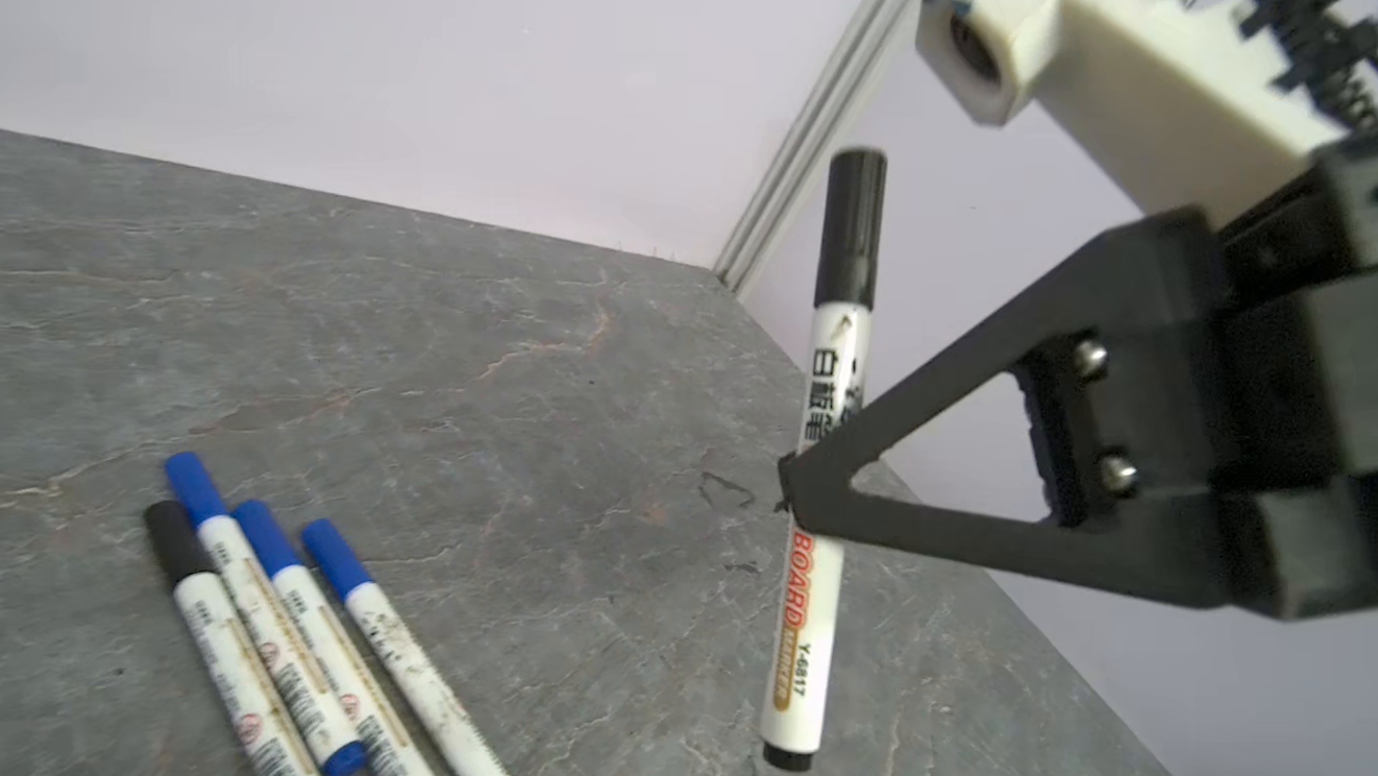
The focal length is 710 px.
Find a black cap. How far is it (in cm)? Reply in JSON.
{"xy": [847, 261], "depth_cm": 16.1}
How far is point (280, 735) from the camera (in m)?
0.22
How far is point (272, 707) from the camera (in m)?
0.23
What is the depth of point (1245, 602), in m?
0.12
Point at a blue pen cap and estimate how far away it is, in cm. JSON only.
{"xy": [257, 522], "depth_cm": 27.2}
